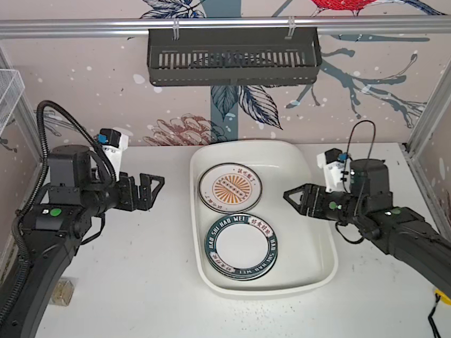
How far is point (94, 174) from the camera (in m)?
0.733
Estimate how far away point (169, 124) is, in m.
1.215
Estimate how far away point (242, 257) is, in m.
0.958
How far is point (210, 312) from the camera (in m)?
0.897
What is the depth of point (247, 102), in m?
1.165
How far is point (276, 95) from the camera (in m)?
1.144
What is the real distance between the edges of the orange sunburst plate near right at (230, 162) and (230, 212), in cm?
15.9
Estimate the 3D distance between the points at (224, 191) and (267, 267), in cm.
26.1
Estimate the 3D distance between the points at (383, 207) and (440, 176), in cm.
57.3
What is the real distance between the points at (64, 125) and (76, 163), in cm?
66.8
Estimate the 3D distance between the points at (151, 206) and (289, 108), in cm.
62.3
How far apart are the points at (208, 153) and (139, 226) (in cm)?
28.1
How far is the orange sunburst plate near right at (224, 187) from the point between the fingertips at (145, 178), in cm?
36.2
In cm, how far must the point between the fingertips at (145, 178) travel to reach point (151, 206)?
9.4
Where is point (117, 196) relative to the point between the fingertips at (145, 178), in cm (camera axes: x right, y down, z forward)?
-3.4, 3.3, -10.4
